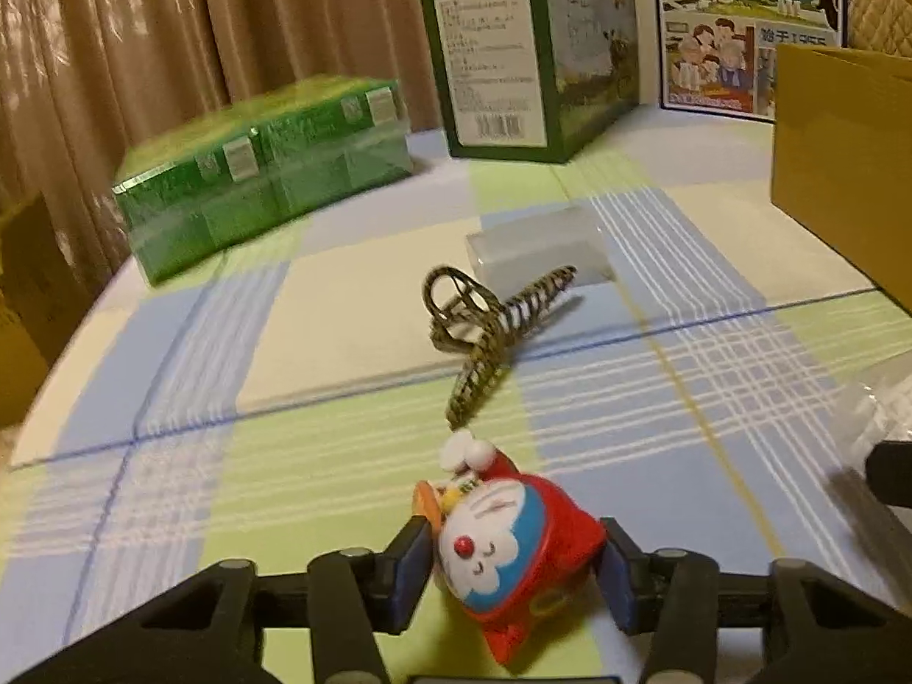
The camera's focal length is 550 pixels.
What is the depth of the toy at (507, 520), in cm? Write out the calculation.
Physical span: about 3.7 cm
Edges: (448, 589), (544, 478)
Span in pixels = sqrt((544 - 448)^2 + (589 - 478)^2) = 147 px
Depth = focal length * physical span / span in pixels = 550 * 3.7 / 147 = 13.8 cm
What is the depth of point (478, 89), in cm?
43.6
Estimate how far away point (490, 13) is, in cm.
38.0
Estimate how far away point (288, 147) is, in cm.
39.1
